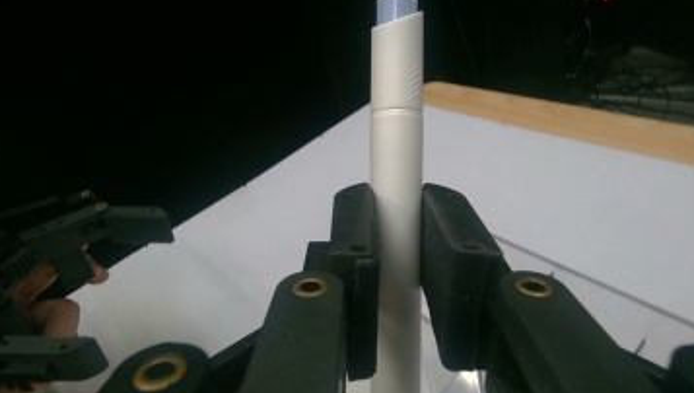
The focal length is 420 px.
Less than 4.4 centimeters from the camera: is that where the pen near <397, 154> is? no
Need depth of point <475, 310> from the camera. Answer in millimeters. 73 millimeters
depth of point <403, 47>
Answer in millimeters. 83 millimeters
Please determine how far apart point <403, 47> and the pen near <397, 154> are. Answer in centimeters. 2.1 centimeters
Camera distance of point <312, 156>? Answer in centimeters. 53.4 centimeters
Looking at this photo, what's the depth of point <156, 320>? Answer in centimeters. 36.8 centimeters
